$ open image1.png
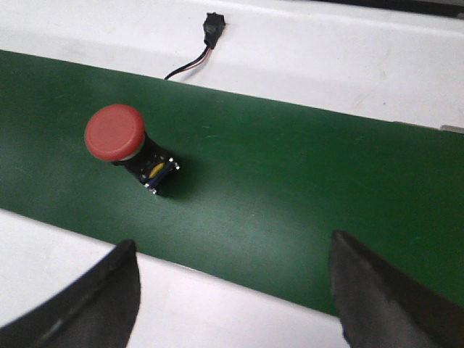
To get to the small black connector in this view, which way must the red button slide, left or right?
right
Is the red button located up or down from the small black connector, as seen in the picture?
down
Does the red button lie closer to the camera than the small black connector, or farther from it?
closer
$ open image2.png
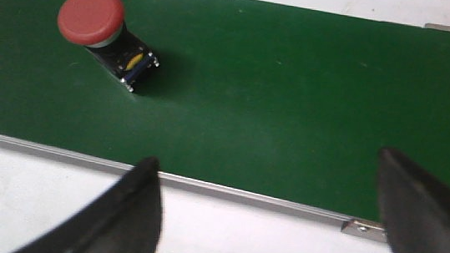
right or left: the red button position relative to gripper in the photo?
left
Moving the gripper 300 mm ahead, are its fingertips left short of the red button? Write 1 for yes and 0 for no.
0
